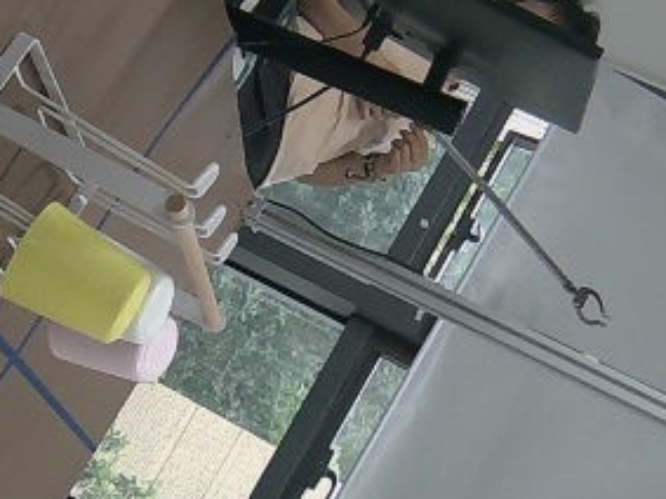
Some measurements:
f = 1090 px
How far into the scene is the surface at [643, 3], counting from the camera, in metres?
2.78
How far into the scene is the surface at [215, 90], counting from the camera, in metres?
1.17
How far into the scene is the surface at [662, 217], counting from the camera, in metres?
2.90
